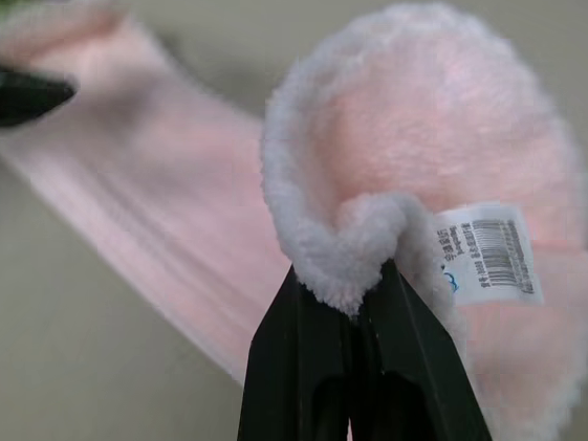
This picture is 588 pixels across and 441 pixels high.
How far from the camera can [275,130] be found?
0.255 ft

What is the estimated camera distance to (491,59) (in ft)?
0.339

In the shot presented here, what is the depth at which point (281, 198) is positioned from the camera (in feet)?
0.235

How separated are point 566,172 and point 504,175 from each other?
0.020 metres

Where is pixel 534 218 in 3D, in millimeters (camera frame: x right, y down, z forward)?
(74, -1, 126)

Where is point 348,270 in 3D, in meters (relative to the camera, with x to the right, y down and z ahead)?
(0.009, 0.008, 0.067)

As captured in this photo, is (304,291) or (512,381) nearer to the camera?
(304,291)

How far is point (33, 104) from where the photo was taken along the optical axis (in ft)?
0.447

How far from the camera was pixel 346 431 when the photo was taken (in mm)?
64

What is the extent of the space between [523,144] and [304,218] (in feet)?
0.267

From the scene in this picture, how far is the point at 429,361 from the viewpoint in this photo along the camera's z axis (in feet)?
0.199

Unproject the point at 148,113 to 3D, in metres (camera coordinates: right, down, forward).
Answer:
(-0.086, -0.063, 0.245)

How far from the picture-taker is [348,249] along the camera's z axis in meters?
0.068

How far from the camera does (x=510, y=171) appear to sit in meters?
0.119

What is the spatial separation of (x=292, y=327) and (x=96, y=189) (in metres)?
0.194

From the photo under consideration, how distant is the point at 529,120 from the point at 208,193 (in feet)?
0.475

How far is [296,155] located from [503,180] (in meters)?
0.074

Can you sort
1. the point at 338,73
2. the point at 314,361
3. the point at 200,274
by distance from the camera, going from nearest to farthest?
1. the point at 314,361
2. the point at 338,73
3. the point at 200,274

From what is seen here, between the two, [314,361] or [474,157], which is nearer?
[314,361]

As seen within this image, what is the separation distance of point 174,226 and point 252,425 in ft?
0.509

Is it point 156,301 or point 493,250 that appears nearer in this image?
point 493,250

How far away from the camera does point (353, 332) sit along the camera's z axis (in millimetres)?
66

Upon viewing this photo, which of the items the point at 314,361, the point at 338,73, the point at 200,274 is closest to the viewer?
the point at 314,361
